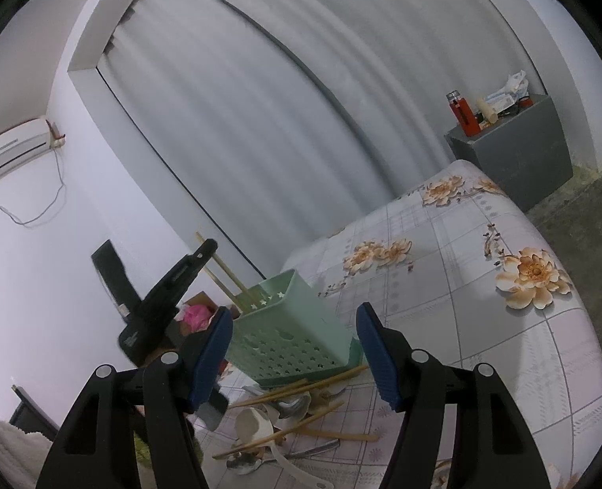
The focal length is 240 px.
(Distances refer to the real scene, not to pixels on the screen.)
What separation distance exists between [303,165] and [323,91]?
369 mm

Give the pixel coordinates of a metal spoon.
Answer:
(247, 462)

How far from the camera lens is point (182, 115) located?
3.649 feet

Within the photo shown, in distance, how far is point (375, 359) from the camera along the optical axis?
0.283ft

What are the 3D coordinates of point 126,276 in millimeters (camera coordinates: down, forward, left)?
(30, 190, 168)

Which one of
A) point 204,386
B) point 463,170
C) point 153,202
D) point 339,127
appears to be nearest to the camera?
point 204,386

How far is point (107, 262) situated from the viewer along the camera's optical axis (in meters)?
0.183

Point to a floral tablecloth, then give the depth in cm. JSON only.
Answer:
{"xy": [453, 304], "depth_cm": 23.6}

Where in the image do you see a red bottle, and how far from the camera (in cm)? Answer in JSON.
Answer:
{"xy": [463, 113], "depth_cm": 67.4}

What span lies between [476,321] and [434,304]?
6.8 centimetres

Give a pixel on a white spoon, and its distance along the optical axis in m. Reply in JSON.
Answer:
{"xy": [255, 423], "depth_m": 0.246}

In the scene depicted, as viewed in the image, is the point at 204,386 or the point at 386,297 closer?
the point at 204,386

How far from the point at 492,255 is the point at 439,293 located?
0.286ft

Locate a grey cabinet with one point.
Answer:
[512,155]

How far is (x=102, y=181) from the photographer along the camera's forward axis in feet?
3.679

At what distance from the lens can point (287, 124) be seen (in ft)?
3.342

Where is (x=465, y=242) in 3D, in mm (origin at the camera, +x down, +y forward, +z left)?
(-5, 296, -238)

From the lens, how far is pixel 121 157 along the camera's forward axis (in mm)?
1030

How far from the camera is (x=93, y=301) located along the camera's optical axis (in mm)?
1090

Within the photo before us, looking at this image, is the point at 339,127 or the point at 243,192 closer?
the point at 339,127

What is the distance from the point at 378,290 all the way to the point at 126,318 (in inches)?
13.31

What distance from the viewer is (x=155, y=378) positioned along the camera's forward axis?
5.9 cm
